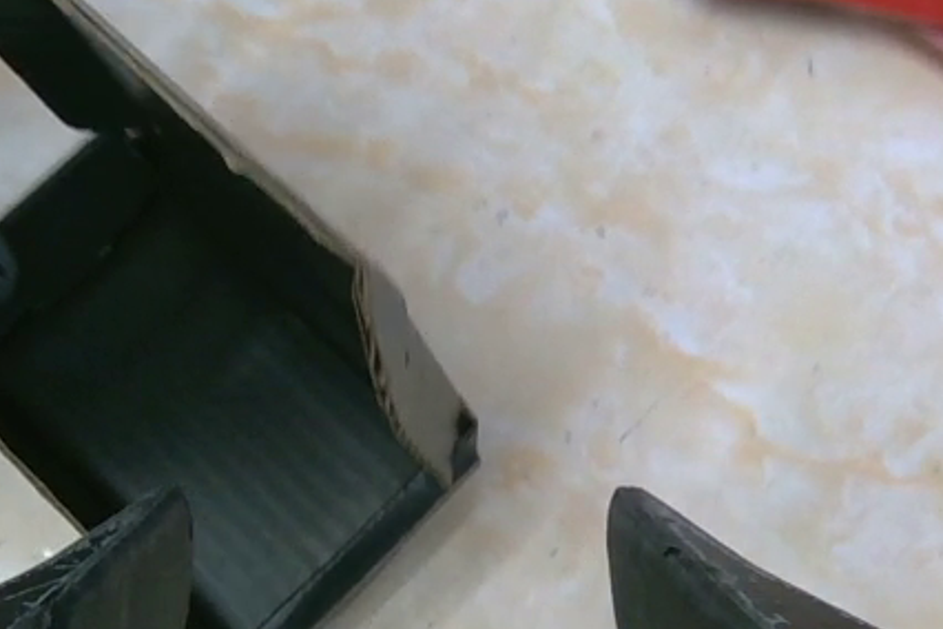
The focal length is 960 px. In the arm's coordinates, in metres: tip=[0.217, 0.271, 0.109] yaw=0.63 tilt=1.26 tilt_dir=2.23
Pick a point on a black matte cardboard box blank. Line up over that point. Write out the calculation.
Black matte cardboard box blank: at (200, 359)
Going straight down, the gripper lands at: (431, 607)
Error right in the picture: about -0.064 m
Error up in the picture: about 0.067 m
Picture right, in the arm's axes = (cos(yaw), sin(yaw)) = (cos(0.63), sin(0.63)) = (0.808, 0.589)
Picture up, in the arm's axes = (-sin(yaw), cos(yaw)) = (-0.589, 0.808)
Move = error right * picture right + error up * picture up = -0.064 * (0.808, 0.589) + 0.067 * (-0.589, 0.808) = (-0.091, 0.016) m
Target = tip + move = (0.217, 0.271) + (-0.091, 0.016) = (0.126, 0.287) m
Length of the move = sqrt((-0.091)^2 + 0.016^2) = 0.092 m
Lined up already (within 0.02 m)? 0.092 >= 0.02, so no
